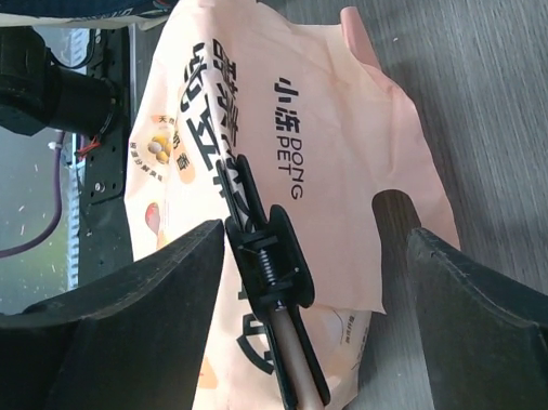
### Is the bag at (249, 83) still farther away than 5 cm along the line the tool tip is pointing?
a. No
b. Yes
b

### What's the lateral misalignment of the bag at (249, 83) relative to the jaws?
a. right: 3 cm
b. left: 3 cm
b

